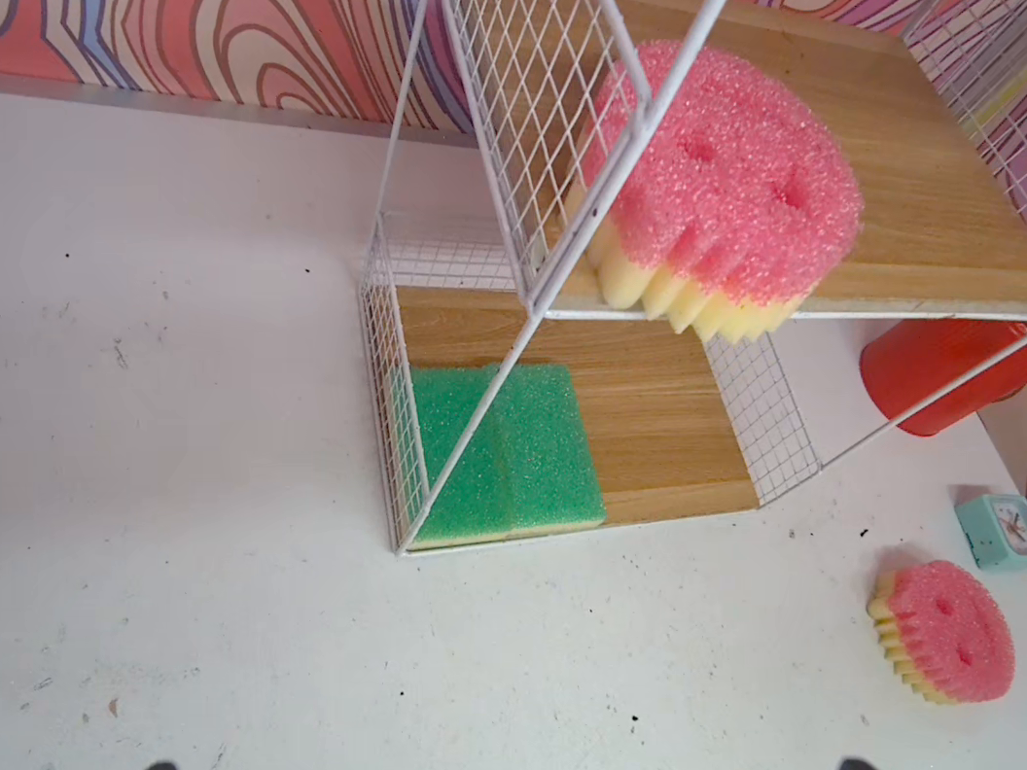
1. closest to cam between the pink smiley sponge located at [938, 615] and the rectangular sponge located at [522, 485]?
the rectangular sponge
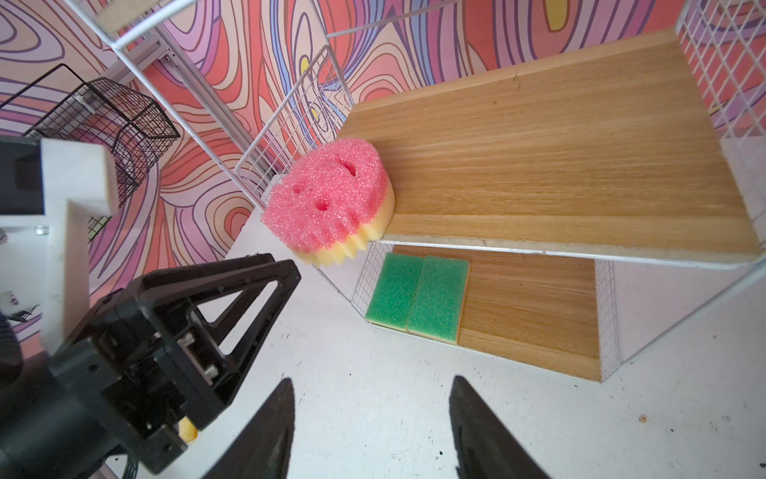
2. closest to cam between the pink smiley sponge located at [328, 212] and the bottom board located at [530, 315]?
the pink smiley sponge
